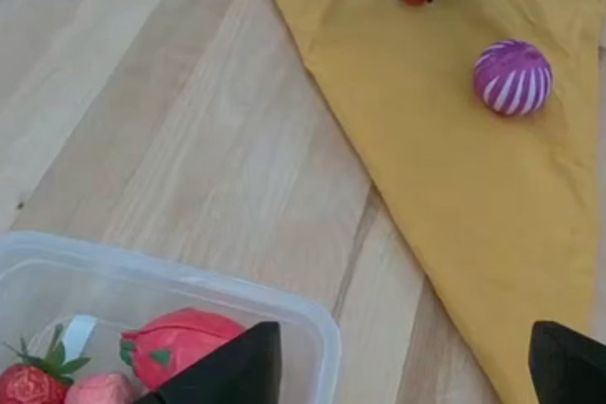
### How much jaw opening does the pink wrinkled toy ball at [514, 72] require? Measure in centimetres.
5.3 cm

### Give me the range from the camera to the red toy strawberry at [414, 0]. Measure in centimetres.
41.9 cm

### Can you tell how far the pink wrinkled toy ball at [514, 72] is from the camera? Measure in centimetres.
36.0 cm

